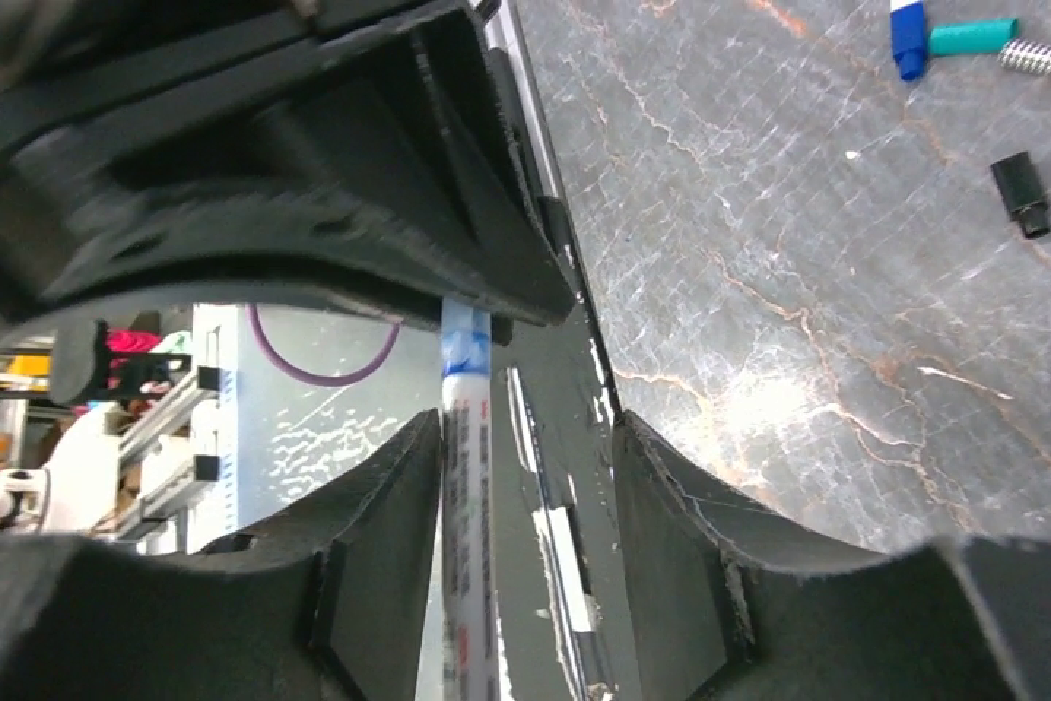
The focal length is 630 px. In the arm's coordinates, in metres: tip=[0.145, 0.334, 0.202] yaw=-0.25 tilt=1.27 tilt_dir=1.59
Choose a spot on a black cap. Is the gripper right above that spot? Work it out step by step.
Black cap: at (1016, 175)
Spot straight below the gripper: (527, 423)
Offset right in the image ≈ 0.103 m
Offset up in the image ≈ 0.110 m
Image right, in the arm's axes = (cos(yaw), sin(yaw)) = (cos(-0.25), sin(-0.25)) = (0.969, -0.247)
Image up, in the arm's axes = (-sin(yaw), cos(yaw)) = (0.247, 0.969)
Move = offset right × image right + offset up × image up = 0.103 × (0.969, -0.247) + 0.110 × (0.247, 0.969) = (0.127, 0.081) m
Goal = tip + move = (0.145, 0.334) + (0.127, 0.081) = (0.272, 0.415) m
Distance to move = √(0.127² + 0.081²) = 0.151 m
Lined up (within 0.02 m)? 0.151 ≥ 0.02, so no
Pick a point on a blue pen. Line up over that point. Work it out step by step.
Blue pen: at (908, 37)
Spot straight below the gripper: (527, 423)
Offset right in the image ≈ 0.078 m
Offset up in the image ≈ 0.191 m
Image right, in the arm's axes = (cos(yaw), sin(yaw)) = (cos(-0.25), sin(-0.25)) = (0.969, -0.247)
Image up, in the arm's axes = (-sin(yaw), cos(yaw)) = (0.247, 0.969)
Move = offset right × image right + offset up × image up = 0.078 × (0.969, -0.247) + 0.191 × (0.247, 0.969) = (0.123, 0.166) m
Goal = tip + move = (0.145, 0.334) + (0.123, 0.166) = (0.268, 0.500) m
Distance to move = √(0.123² + 0.166²) = 0.207 m
Lined up to begin with (within 0.02 m)? 0.207 ≥ 0.02, so no
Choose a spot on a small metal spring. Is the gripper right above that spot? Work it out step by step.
Small metal spring: at (1029, 57)
Spot straight below the gripper: (527, 423)
Offset right in the image ≈ 0.116 m
Offset up in the image ≈ 0.163 m
Image right, in the arm's axes = (cos(yaw), sin(yaw)) = (cos(-0.25), sin(-0.25)) = (0.969, -0.247)
Image up, in the arm's axes = (-sin(yaw), cos(yaw)) = (0.247, 0.969)
Move = offset right × image right + offset up × image up = 0.116 × (0.969, -0.247) + 0.163 × (0.247, 0.969) = (0.153, 0.129) m
Goal = tip + move = (0.145, 0.334) + (0.153, 0.129) = (0.298, 0.463) m
Distance to move = √(0.153² + 0.129²) = 0.200 m
Lined up (within 0.02 m)? 0.200 ≥ 0.02, so no
